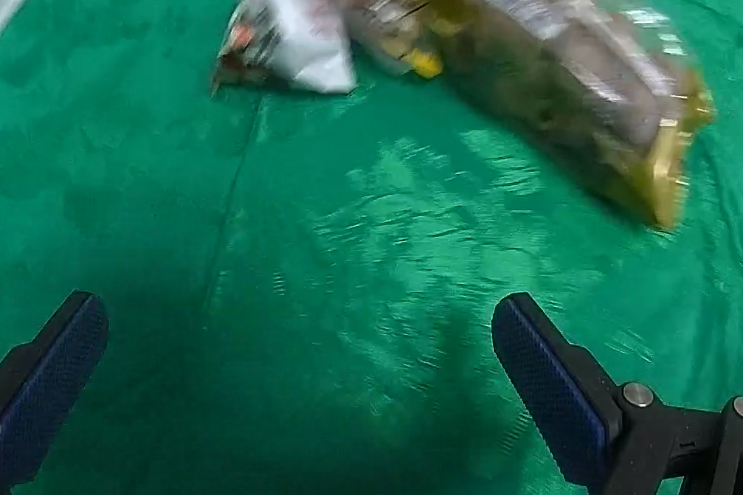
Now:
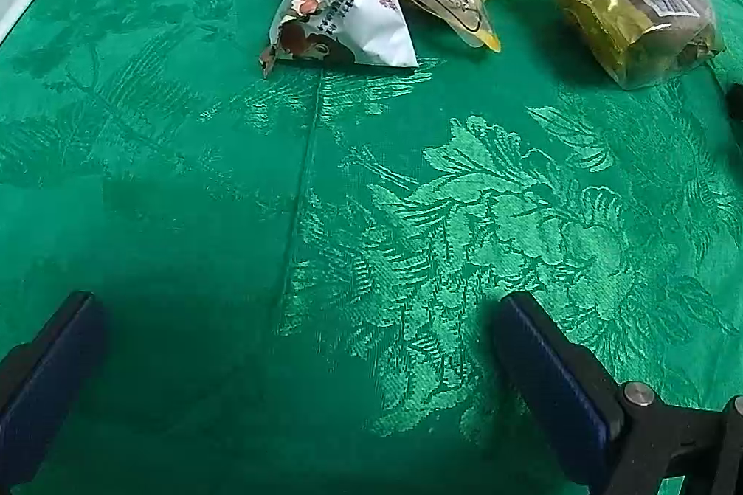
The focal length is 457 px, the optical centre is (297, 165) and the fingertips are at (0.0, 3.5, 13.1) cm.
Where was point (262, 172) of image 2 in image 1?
[198, 187]
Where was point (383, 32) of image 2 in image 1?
[316, 60]
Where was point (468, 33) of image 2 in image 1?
[403, 58]
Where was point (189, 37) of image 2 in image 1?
[150, 54]
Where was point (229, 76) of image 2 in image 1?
[180, 94]
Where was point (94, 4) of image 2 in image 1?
[68, 16]
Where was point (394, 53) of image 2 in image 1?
[328, 78]
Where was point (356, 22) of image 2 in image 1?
[287, 53]
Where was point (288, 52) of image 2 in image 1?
[232, 75]
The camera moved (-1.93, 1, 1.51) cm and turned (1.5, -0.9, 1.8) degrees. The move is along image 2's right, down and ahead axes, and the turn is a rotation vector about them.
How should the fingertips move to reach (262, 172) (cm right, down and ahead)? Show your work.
Same point in image 1: (198, 187)
Lens distortion: small
With the camera's turn undone = (198, 187) rotated by (-1.5, 0.9, -1.8) degrees = (206, 202)
Shift in x = 206 - 262 = -56 px
Pixels from centre = 206 - 297 = -91 px
Depth = (focal length * move right - pixels from centre * move ahead) / shift = (457 * (-1.93) - (-91) * 1.51) / (-56) = (-882.01 - (-137.41)) / (-56) = -744.6 / (-56) = 13.3 cm
Right of the camera = (x - centre x) * depth / focal length = (262 - 297) * 13.3 / 457 = -1.0 cm
Down from the camera = (y - centre y) * depth / focal length = (172 - 165) * 13.3 / 457 = 0.2 cm
Offset = (right, down, depth) - fingertips = (-1.0, 0.2, 13.3) - (0.0, 3.5, 13.1) = (-1.0, -3.3, 0.2) cm
Between the fingers? no
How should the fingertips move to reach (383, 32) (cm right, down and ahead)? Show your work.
Same point in image 1: (316, 60)
Lens distortion: small
With the camera's turn undone = (316, 60) rotated by (-1.5, 0.9, -1.8) degrees = (320, 72)
Shift in x = 320 - 383 = -63 px
Pixels from centre = 320 - 297 = 23 px
Depth = (focal length * move right - pixels from centre * move ahead) / shift = (457 * (-1.93) - 23 * 1.51) / (-63) = (-882.01 - 34.73) / (-63) = -916.74 / (-63) = 14.6 cm
Right of the camera ≈ 2.9 cm
Down from the camera ≈ -4.4 cm
Offset = (right, down, depth) - fingertips = (2.9, -4.4, 14.6) - (0.0, 3.5, 13.1) = (2.9, -7.9, 1.5) cm
Between the fingers? no
